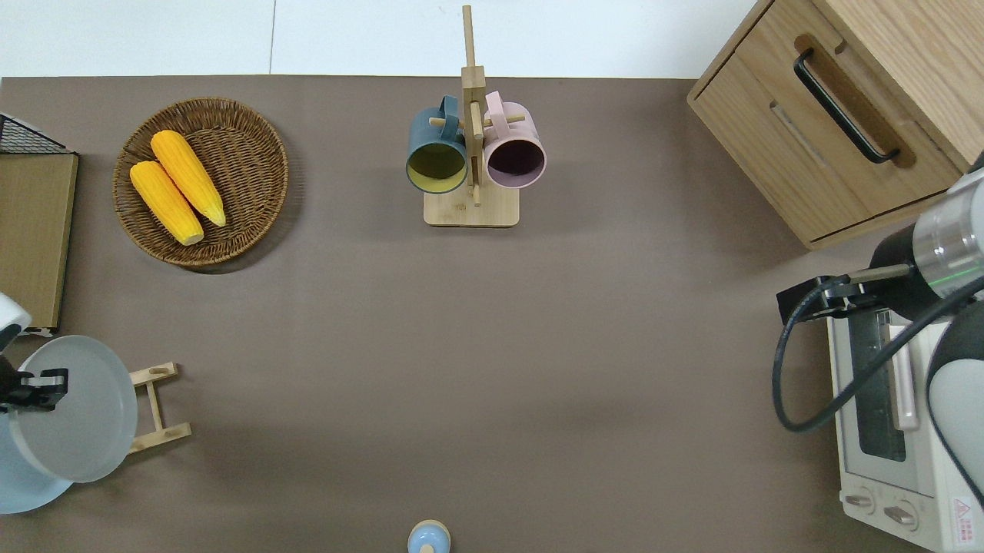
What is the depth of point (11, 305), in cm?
49.2
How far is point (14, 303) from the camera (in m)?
0.497
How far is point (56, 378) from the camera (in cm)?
57.4
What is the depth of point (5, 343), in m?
0.491
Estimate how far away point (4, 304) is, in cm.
49.0
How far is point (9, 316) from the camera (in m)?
0.487
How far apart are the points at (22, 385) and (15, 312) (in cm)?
10.5
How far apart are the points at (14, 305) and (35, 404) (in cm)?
16.9
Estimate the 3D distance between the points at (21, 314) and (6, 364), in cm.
7.9
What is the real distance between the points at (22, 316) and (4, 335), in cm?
2.1
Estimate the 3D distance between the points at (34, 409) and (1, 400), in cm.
13.2
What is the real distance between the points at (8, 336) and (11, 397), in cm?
11.1
